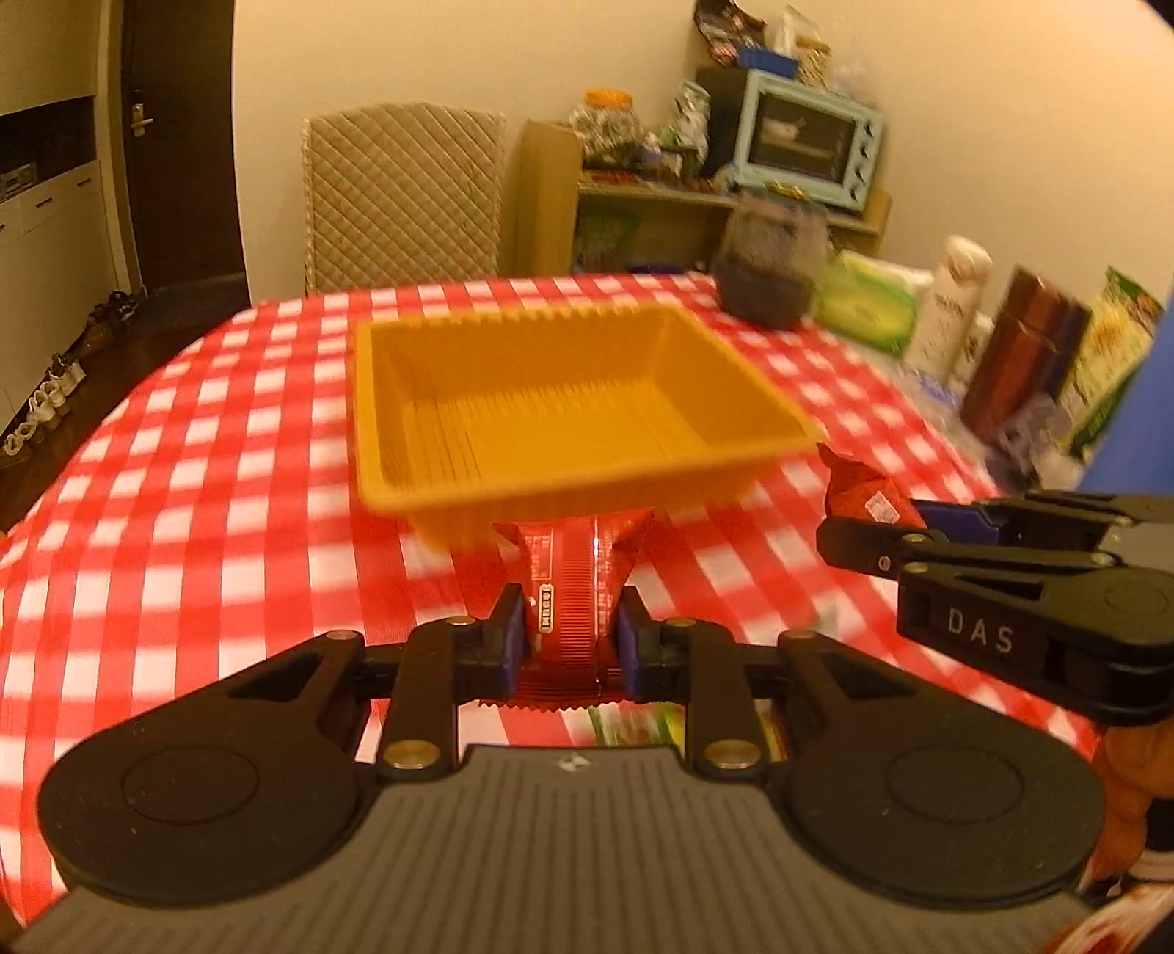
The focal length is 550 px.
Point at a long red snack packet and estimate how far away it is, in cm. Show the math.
Location: (577, 561)
Endpoints: (572, 518), (591, 704)
Size in pixels = sqrt((591 - 572)^2 + (704 - 518)^2) = 187 px
Physical size ≈ 5.1 cm
Depth = focal length * physical size / size in pixels = 550 * 5.1 / 187 = 15.0 cm
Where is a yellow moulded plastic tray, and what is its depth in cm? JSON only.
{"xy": [527, 412], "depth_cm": 42.9}
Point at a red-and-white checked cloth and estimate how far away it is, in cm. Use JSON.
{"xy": [205, 534], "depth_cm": 28.7}
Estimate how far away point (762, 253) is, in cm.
56.9
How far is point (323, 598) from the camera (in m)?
0.270
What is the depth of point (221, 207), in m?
2.237
